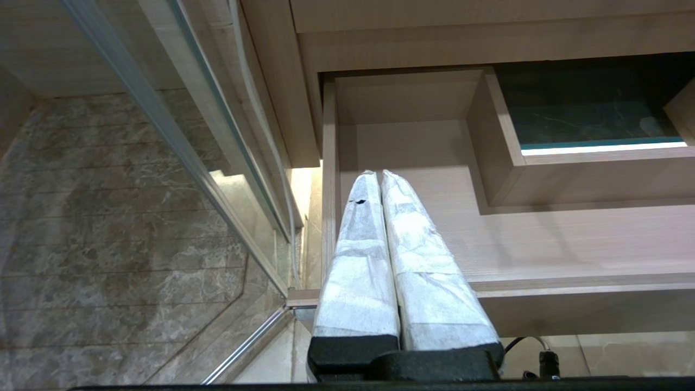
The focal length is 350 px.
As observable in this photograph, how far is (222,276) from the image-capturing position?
2.189 feet

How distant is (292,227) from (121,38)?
0.47m

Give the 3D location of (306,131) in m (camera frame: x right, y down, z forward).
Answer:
(-0.067, -0.100, 0.555)

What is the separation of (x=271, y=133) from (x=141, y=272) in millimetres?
409

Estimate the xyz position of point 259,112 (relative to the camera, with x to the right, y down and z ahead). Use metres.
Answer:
(-0.115, -0.106, 0.453)

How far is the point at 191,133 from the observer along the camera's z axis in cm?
32.9

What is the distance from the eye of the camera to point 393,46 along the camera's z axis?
445 mm

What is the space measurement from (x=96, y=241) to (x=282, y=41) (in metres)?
0.58

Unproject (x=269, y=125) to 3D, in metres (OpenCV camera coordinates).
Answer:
(-0.110, -0.096, 0.486)

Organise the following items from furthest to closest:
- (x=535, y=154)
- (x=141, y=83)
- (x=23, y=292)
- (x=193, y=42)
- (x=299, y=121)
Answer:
(x=23, y=292), (x=299, y=121), (x=535, y=154), (x=193, y=42), (x=141, y=83)

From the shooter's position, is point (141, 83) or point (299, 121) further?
point (299, 121)

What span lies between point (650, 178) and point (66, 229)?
1009 millimetres

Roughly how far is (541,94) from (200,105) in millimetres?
486

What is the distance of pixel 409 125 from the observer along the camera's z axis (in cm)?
58.5

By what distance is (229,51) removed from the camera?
0.38 m

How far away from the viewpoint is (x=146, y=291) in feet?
2.12

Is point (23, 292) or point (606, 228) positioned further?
point (23, 292)

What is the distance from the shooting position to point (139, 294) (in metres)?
0.64

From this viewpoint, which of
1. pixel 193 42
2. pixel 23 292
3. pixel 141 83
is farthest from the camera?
pixel 23 292

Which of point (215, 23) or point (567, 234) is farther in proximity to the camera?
point (567, 234)

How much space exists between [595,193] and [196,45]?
53.0 centimetres

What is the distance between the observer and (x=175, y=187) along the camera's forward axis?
30.06 inches

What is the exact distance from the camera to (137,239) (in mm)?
701
